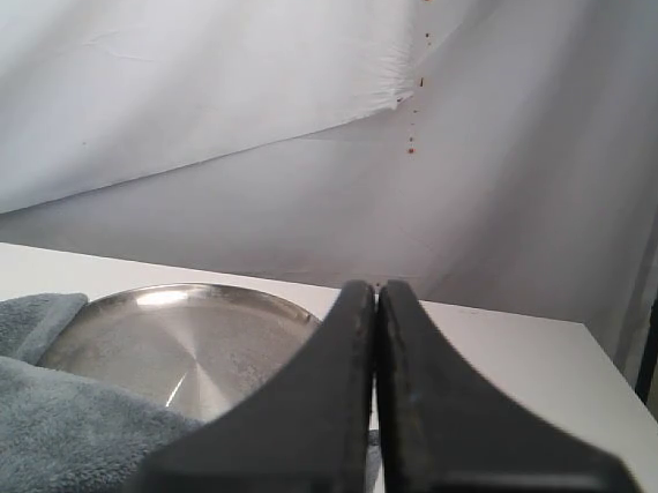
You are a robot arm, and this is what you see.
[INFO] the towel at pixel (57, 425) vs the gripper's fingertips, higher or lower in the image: lower
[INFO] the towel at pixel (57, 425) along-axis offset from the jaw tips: 15 centimetres
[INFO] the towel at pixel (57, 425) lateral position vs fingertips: 17 centimetres to the left
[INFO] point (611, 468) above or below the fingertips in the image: below
